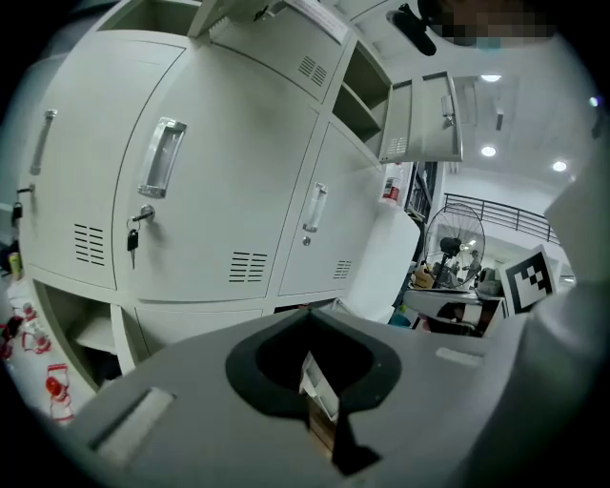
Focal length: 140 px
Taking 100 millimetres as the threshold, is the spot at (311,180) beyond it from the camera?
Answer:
yes
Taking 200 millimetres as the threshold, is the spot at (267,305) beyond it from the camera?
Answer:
yes
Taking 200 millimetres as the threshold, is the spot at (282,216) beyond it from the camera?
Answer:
yes
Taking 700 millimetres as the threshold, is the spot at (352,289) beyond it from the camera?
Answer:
no
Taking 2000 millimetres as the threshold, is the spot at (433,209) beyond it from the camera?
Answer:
yes
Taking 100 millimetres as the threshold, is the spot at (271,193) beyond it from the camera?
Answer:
yes
